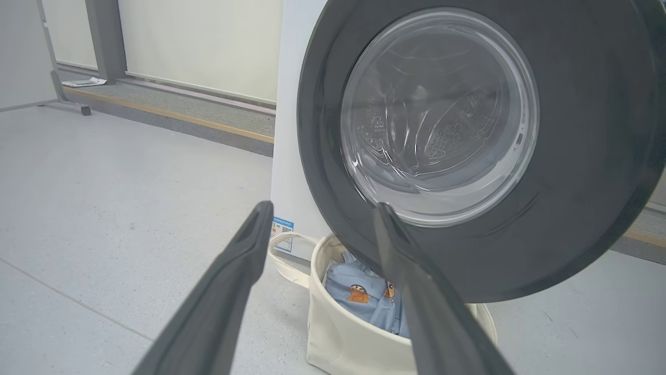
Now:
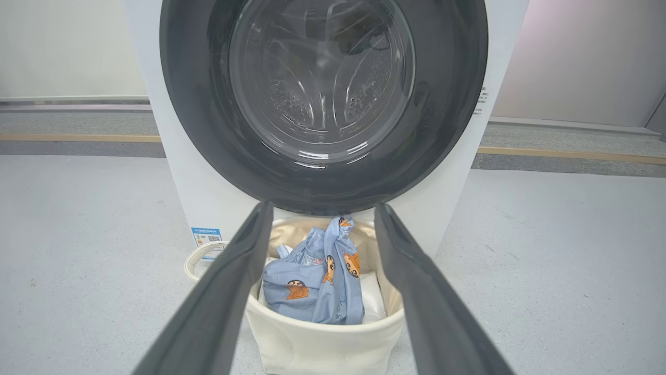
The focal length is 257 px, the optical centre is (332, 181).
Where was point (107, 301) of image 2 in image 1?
[187, 259]
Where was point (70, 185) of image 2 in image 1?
[172, 155]
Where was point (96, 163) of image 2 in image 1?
[194, 143]
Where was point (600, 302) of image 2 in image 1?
out of view
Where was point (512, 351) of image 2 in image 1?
out of view
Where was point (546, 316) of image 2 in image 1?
out of view
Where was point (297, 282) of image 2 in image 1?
[360, 288]
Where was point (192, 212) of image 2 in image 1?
[276, 203]
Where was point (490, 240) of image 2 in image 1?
[549, 308]
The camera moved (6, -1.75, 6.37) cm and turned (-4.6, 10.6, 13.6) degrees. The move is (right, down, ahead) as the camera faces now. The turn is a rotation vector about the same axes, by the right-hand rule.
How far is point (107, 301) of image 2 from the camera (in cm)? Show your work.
Match in image 1: (187, 259)
Lens distortion: too large to triangulate
Depth: about 58.6 cm
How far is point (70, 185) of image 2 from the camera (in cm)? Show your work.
Match in image 1: (172, 155)
Lens distortion: too large to triangulate
Depth: about 98.4 cm
